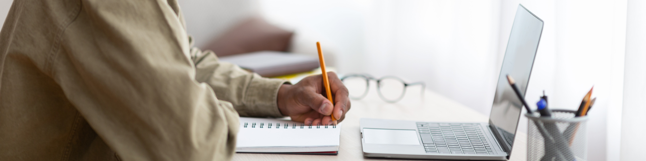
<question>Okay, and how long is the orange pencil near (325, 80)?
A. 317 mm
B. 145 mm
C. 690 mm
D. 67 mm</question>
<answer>B. 145 mm</answer>
